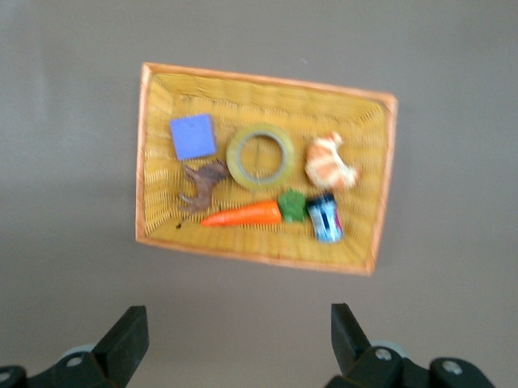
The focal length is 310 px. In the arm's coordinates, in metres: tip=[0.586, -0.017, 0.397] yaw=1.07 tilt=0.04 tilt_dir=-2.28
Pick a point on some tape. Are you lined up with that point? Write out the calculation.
Tape: pixel (254, 183)
Going straight down, the gripper lands at: (260, 207)
Offset right in the image ≈ -0.010 m
Offset up in the image ≈ 0.039 m
Image right, in the arm's axes = (cos(yaw), sin(yaw)) = (cos(1.07), sin(1.07)) = (0.480, 0.877)
Image up, in the arm's axes = (-sin(yaw), cos(yaw)) = (-0.877, 0.480)
Move = offset right × image right + offset up × image up = -0.010 × (0.480, 0.877) + 0.039 × (-0.877, 0.480) = (-0.039, 0.010) m
Goal = tip + move = (0.586, -0.017) + (-0.039, 0.010) = (0.547, -0.007) m
Distance to move = √((-0.039)² + 0.010²) = 0.040 m
Lined up (within 0.02 m)? 0.040 ≥ 0.02, so no
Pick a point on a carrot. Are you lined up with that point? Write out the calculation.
Carrot: pixel (265, 212)
Going straight down, the gripper lands at: (260, 207)
Offset right in the image ≈ 0.008 m
Offset up in the image ≈ -0.008 m
Image right, in the arm's axes = (cos(yaw), sin(yaw)) = (cos(1.07), sin(1.07)) = (0.480, 0.877)
Image up, in the arm's axes = (-sin(yaw), cos(yaw)) = (-0.877, 0.480)
Move = offset right × image right + offset up × image up = 0.008 × (0.480, 0.877) + (-0.008) × (-0.877, 0.480) = (0.011, 0.003) m
Goal = tip + move = (0.586, -0.017) + (0.011, 0.003) = (0.597, -0.014) m
Distance to move = √(0.011² + 0.003²) = 0.011 m
Lined up (within 0.02 m)? 0.011 < 0.02, so yes
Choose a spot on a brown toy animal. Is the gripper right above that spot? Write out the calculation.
Brown toy animal: pixel (213, 173)
Going straight down, the gripper lands at: (260, 207)
Offset right in the image ≈ -0.080 m
Offset up in the image ≈ 0.058 m
Image right, in the arm's axes = (cos(yaw), sin(yaw)) = (cos(1.07), sin(1.07)) = (0.480, 0.877)
Image up, in the arm's axes = (-sin(yaw), cos(yaw)) = (-0.877, 0.480)
Move = offset right × image right + offset up × image up = -0.080 × (0.480, 0.877) + 0.058 × (-0.877, 0.480) = (-0.089, -0.042) m
Goal = tip + move = (0.586, -0.017) + (-0.089, -0.042) = (0.497, -0.059) m
Distance to move = √((-0.089)² + (-0.042)²) = 0.098 m
Lined up (within 0.02 m)? 0.098 ≥ 0.02, so no
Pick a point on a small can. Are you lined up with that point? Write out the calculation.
Small can: pixel (326, 224)
Going straight down, the gripper lands at: (260, 207)
Offset right in the image ≈ 0.108 m
Offset up in the image ≈ -0.027 m
Image right, in the arm's axes = (cos(yaw), sin(yaw)) = (cos(1.07), sin(1.07)) = (0.480, 0.877)
Image up, in the arm's axes = (-sin(yaw), cos(yaw)) = (-0.877, 0.480)
Move = offset right × image right + offset up × image up = 0.108 × (0.480, 0.877) + (-0.027) × (-0.877, 0.480) = (0.076, 0.082) m
Goal = tip + move = (0.586, -0.017) + (0.076, 0.082) = (0.662, 0.065) m
Distance to move = √(0.076² + 0.082²) = 0.112 m
Lined up (within 0.02 m)? 0.112 ≥ 0.02, so no
